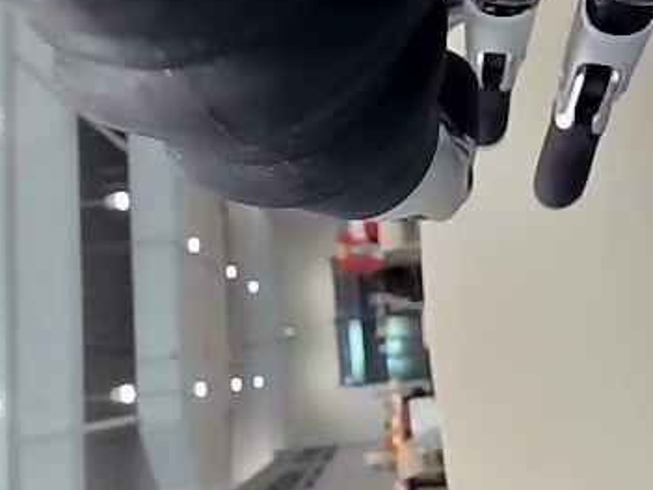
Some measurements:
Query: Depth of the spot at (376, 60) from the viewer? Use millimetres. Reply in plain English.
Result: The distance between the lens and the spot at (376, 60) is 70 mm.
Query: Depth to the spot at (300, 140), please. Use millimetres. Reply in plain English.
Result: In camera coordinates, the spot at (300, 140) has a depth of 76 mm.
Query: Quick one: depth of the spot at (415, 133)? Use millimetres. Reply in plain English.
Result: The camera depth at the spot at (415, 133) is 90 mm.
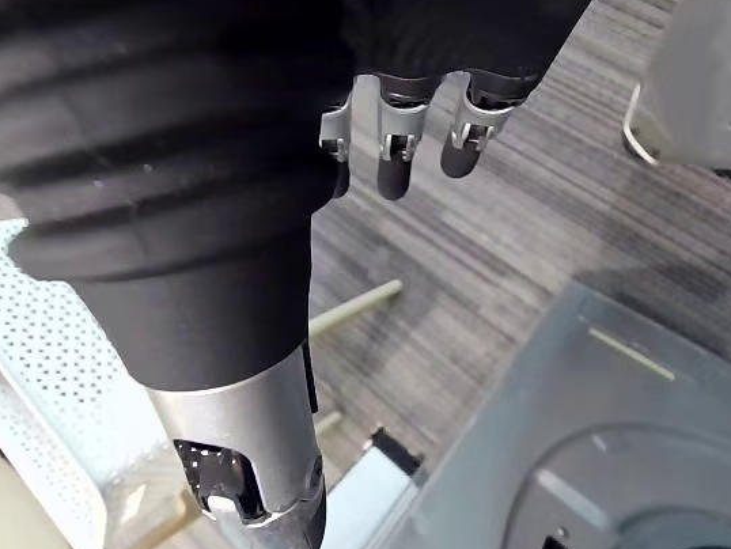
Query: Depth of the spot at (417, 387) from the viewer? Use millimetres. Reply in plain English.
Result: The distance between the lens and the spot at (417, 387) is 820 mm.
Query: Depth to the spot at (151, 525), please. Use millimetres. Reply in plain English.
Result: In camera coordinates, the spot at (151, 525) has a depth of 603 mm.
Query: Quick one: depth of the spot at (491, 14)? Use millimetres. Reply in plain English.
Result: The camera depth at the spot at (491, 14) is 77 mm.
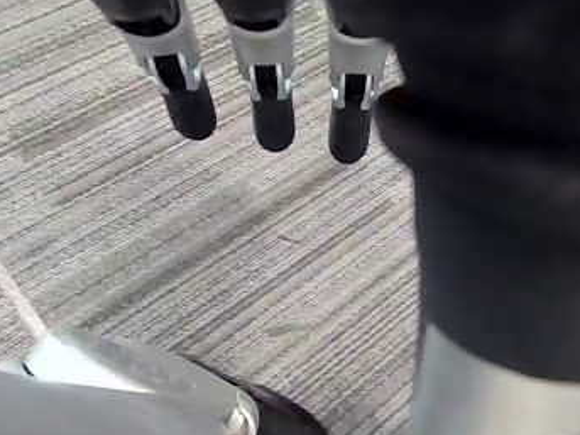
Query: Depth of the spot at (198, 312) from the viewer? Use millimetres. Reply in plain English.
Result: The distance between the lens and the spot at (198, 312) is 539 mm.
Query: Depth to the spot at (562, 327), please. Use millimetres. Reply in plain English.
Result: In camera coordinates, the spot at (562, 327) has a depth of 45 mm.
Query: Quick one: depth of the spot at (269, 341)? Use millimetres. Reply in plain English.
Result: The camera depth at the spot at (269, 341) is 543 mm.
